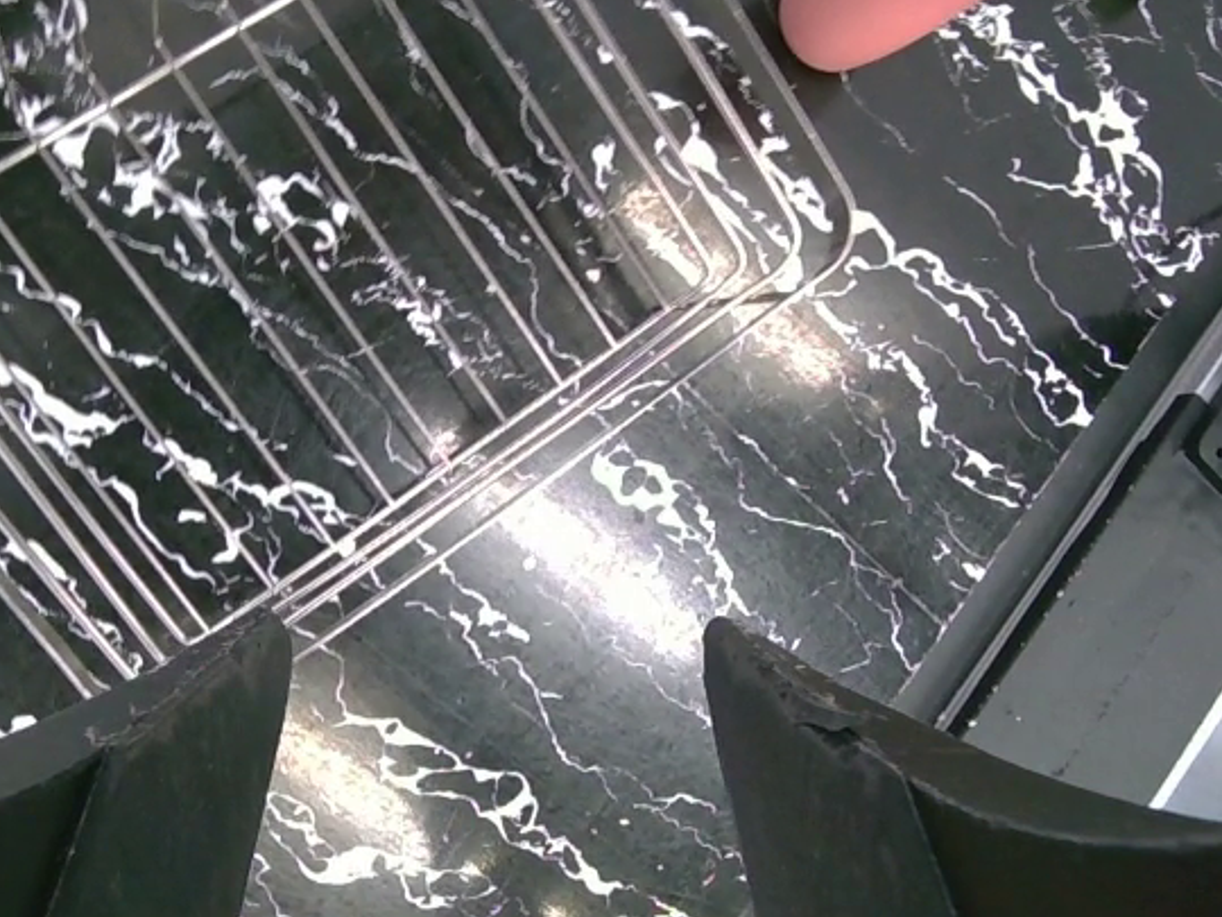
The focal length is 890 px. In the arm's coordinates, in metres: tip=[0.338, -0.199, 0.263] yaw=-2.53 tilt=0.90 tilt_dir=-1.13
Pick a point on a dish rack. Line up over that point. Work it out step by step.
Dish rack: pixel (284, 290)
Going straight down, the gripper lands at: (384, 566)
Error right in the picture ~ -0.045 m
Error up in the picture ~ 0.120 m
Picture right, in the arm's axes = (cos(yaw), sin(yaw)) = (cos(-2.53), sin(-2.53)) = (-0.819, -0.574)
Picture up, in the arm's axes = (-sin(yaw), cos(yaw)) = (0.574, -0.819)
Move = error right * picture right + error up * picture up = -0.045 * (-0.819, -0.574) + 0.120 * (0.574, -0.819) = (0.106, -0.072) m
New position = tip + move = (0.338, -0.199) + (0.106, -0.072) = (0.444, -0.271) m
Length of the move = sqrt(0.106**2 + (-0.072)**2) = 0.128 m
Lined up before moving (within 0.02 m)? 0.128 >= 0.02, so no
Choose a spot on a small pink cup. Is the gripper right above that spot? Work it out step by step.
Small pink cup: pixel (847, 14)
Going straight down, the gripper lands at: (384, 566)
Error right in the picture ~ 0.191 m
Error up in the picture ~ 0.242 m
Picture right, in the arm's axes = (cos(yaw), sin(yaw)) = (cos(-2.53), sin(-2.53)) = (-0.819, -0.574)
Picture up, in the arm's axes = (-sin(yaw), cos(yaw)) = (0.574, -0.819)
Move = error right * picture right + error up * picture up = 0.191 * (-0.819, -0.574) + 0.242 * (0.574, -0.819) = (-0.018, -0.308) m
New position = tip + move = (0.338, -0.199) + (-0.018, -0.308) = (0.320, -0.507) m
Length of the move = sqrt((-0.018)**2 + (-0.308)**2) = 0.309 m
Lined up (within 0.02 m)? 0.309 >= 0.02, so no
